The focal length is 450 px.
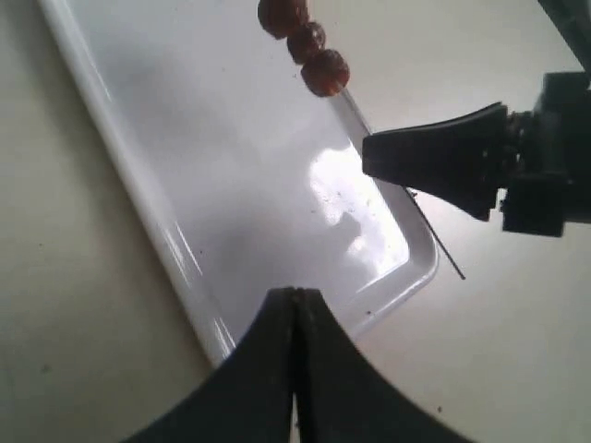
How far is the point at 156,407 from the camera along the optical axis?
0.193 m

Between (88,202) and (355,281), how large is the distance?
160 mm

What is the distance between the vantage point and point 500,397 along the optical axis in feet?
1.041

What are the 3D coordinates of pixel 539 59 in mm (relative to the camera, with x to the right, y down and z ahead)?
(350, -201, 654)

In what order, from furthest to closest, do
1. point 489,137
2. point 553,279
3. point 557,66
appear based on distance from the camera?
point 557,66 → point 553,279 → point 489,137

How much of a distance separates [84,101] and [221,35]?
112mm

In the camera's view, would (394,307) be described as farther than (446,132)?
Yes

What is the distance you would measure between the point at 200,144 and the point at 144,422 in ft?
0.467

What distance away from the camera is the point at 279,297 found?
0.109m

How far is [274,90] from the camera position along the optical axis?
313mm

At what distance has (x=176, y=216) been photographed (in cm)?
23.2

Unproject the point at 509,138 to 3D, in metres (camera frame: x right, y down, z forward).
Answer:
(0.099, -0.028, 0.210)

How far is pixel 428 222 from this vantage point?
1.115 ft

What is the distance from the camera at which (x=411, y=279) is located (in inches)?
12.15

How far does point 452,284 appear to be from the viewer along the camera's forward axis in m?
0.338

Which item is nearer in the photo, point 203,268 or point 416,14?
point 203,268

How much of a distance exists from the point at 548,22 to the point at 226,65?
683 millimetres

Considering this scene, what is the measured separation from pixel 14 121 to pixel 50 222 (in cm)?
5.1

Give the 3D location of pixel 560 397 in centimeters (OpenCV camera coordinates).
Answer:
(20.8, 15.3, 35.7)

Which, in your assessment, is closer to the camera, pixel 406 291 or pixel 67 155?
pixel 67 155

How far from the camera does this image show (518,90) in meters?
0.563

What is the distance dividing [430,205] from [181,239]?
0.704ft

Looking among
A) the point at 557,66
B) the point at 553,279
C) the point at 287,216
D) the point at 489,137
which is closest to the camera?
the point at 489,137
